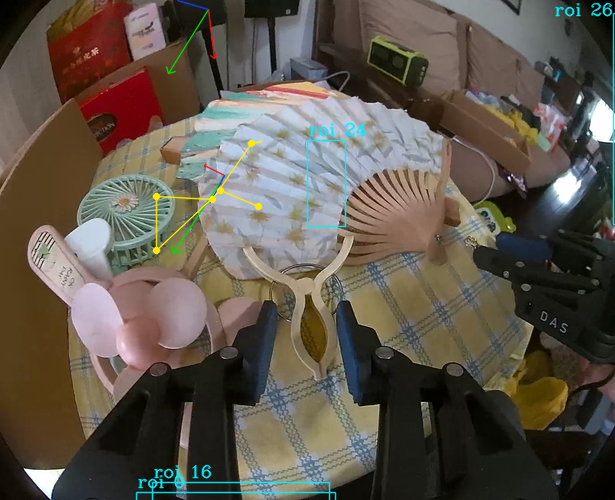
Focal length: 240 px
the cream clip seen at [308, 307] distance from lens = 0.132 meters
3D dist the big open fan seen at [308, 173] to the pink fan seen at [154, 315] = 0.133 meters
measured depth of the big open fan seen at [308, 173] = 0.164 meters
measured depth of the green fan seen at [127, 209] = 0.133 meters
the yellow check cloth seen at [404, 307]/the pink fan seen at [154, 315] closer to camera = the pink fan
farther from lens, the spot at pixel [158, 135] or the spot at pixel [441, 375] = the spot at pixel [158, 135]
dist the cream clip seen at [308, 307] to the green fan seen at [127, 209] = 0.142 meters
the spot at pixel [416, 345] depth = 0.126 meters
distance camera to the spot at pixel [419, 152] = 0.189 meters
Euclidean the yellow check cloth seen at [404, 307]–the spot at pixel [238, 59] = 1.053 meters
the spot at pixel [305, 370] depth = 0.120 meters
